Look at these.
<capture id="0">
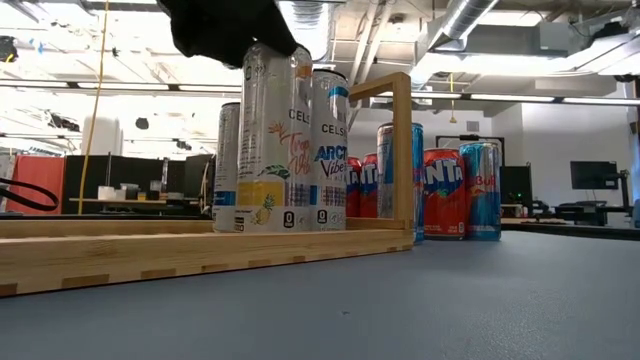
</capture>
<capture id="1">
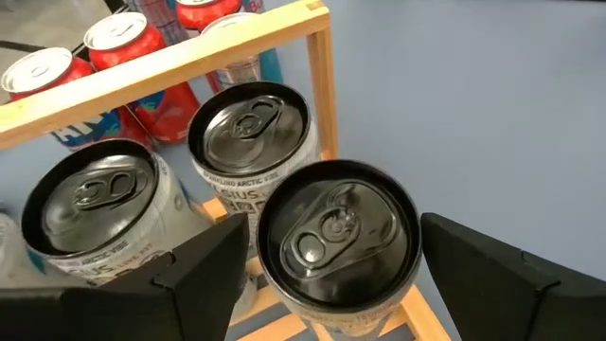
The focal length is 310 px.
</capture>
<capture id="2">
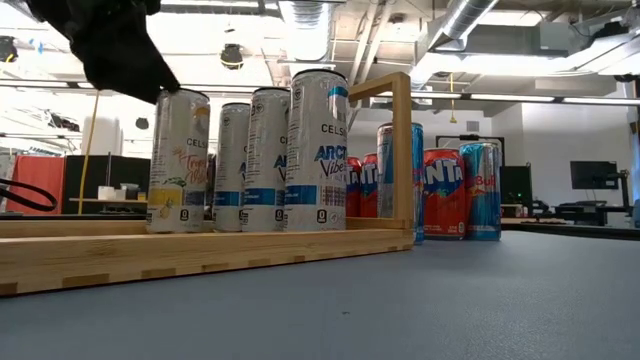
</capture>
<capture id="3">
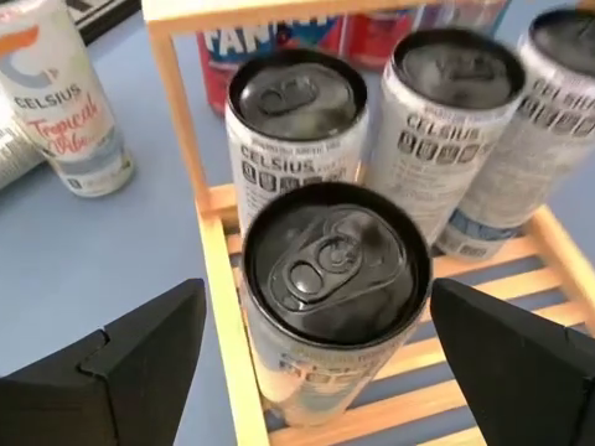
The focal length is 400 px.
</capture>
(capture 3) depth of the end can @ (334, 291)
Around 10.3 centimeters.
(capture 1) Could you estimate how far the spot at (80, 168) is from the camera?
Around 12.9 centimeters.
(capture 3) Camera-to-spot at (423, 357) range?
Around 24.5 centimeters.
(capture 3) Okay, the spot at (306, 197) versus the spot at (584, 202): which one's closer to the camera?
The spot at (306, 197).
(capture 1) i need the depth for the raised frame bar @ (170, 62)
Around 14.8 centimeters.
